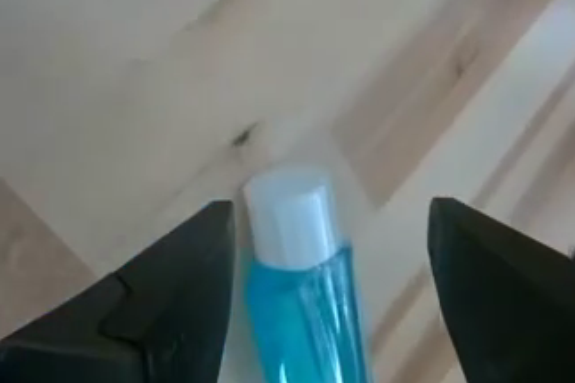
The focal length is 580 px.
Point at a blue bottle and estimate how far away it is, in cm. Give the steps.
Pixel: (301, 278)
Edge pixels: (250, 311), (355, 295)
Size in pixels = √((355 − 250)² + (311 − 295)²) = 106 px
Physical size ≈ 2.9 cm
Depth = focal length × physical size / size in pixels = 580 × 2.9 / 106 = 15.9 cm
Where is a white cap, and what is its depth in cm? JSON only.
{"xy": [296, 237], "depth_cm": 14.5}
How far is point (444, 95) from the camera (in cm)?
20.7
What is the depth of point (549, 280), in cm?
7.1
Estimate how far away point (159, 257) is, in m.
0.078
